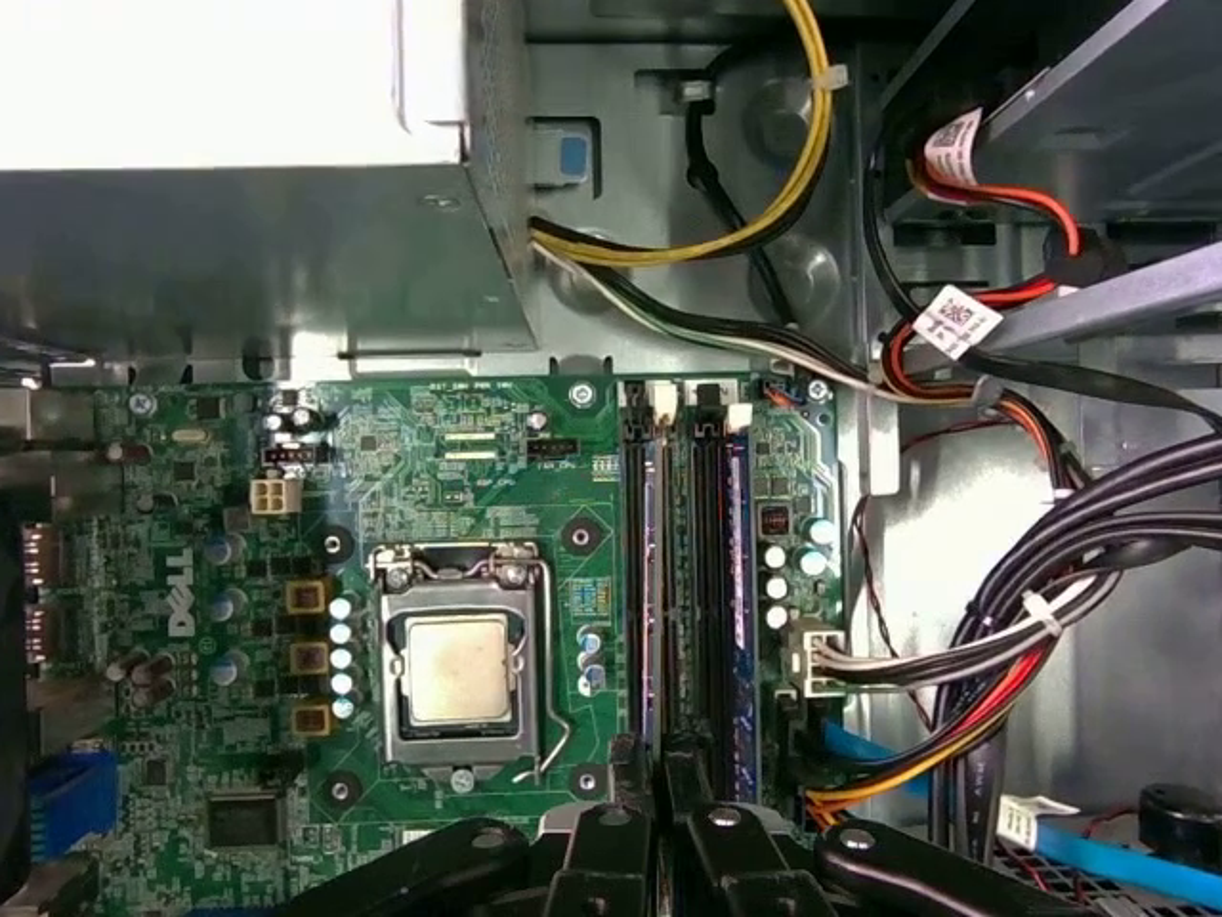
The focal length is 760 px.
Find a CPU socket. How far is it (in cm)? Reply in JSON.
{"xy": [461, 602], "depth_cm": 22.5}
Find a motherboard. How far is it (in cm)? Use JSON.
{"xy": [375, 612], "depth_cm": 22.7}
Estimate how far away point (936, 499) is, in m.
0.251
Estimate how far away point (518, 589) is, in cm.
22.7
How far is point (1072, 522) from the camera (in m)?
0.181
